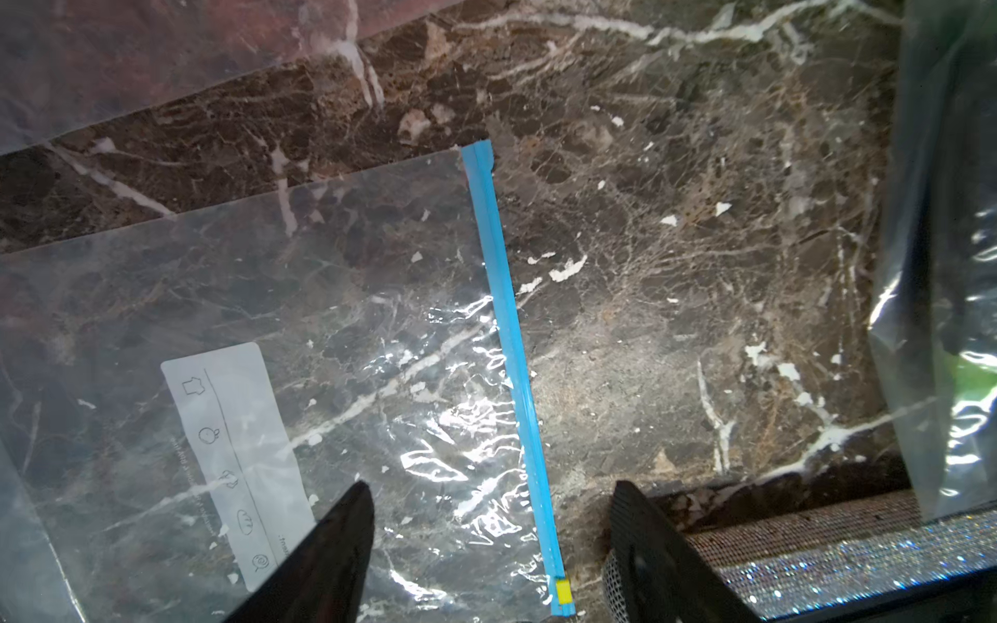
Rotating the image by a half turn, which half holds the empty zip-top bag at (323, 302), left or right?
right
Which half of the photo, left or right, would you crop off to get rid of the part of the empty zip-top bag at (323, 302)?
left
